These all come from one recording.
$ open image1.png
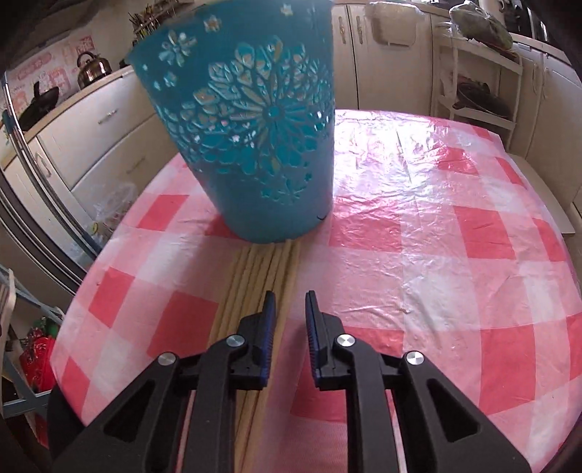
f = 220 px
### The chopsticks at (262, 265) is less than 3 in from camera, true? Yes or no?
no

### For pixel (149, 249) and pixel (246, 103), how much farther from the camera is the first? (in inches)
4.3 in

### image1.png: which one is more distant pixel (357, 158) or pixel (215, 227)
pixel (357, 158)

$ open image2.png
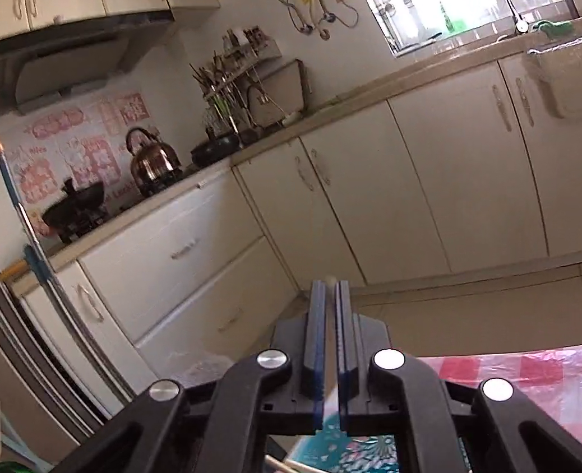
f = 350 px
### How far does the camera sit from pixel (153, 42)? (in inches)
57.4 in

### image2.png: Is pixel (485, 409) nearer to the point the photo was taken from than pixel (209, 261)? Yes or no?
yes

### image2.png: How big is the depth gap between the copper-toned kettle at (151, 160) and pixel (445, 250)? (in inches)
11.7 in

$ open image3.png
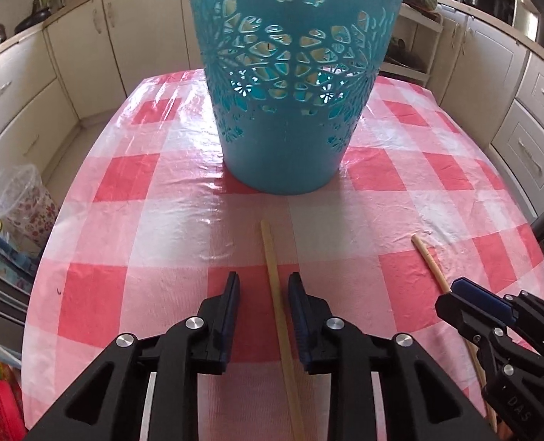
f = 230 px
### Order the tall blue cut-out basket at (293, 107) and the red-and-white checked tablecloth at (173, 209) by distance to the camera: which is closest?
the tall blue cut-out basket

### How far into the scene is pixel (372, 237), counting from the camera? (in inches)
6.0 in

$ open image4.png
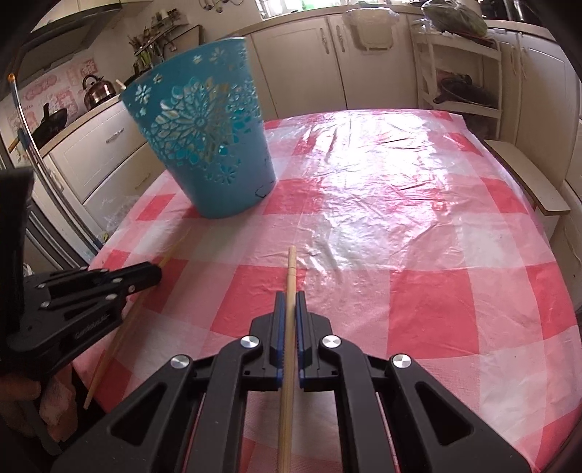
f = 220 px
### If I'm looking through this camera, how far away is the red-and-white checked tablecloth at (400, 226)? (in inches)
6.1 in

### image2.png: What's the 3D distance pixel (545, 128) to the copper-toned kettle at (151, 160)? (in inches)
60.1 in

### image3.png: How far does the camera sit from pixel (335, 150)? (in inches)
5.7 in

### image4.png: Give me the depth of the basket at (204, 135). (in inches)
6.0 in

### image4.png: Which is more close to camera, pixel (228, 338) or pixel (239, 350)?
pixel (239, 350)

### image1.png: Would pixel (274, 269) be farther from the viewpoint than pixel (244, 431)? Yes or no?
yes

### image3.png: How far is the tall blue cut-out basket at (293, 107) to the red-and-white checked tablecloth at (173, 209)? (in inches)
4.3 in

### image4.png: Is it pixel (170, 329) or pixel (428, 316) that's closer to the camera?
pixel (428, 316)

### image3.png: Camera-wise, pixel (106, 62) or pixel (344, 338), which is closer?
pixel (344, 338)

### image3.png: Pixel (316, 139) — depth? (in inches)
5.0 in

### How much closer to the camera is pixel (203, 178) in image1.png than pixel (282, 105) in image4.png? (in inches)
35.1 in

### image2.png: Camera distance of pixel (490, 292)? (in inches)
42.1 in

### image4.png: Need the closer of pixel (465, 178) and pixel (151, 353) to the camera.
pixel (151, 353)

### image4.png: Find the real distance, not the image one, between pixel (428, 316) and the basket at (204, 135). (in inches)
7.8 in

